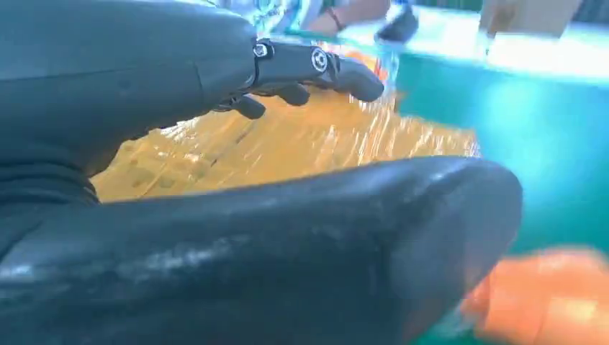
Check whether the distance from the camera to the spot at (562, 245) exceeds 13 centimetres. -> Yes.
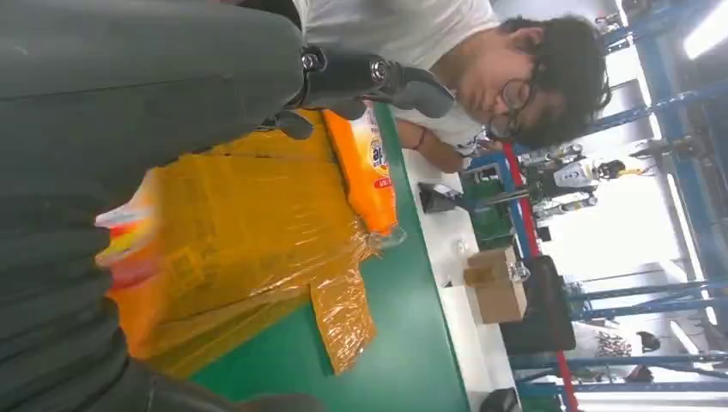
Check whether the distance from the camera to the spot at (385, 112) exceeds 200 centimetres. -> No.
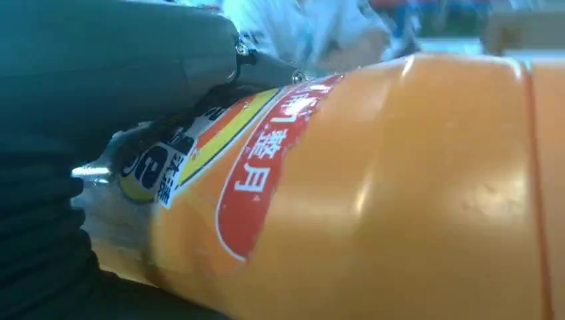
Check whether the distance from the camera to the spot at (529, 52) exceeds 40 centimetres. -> Yes.
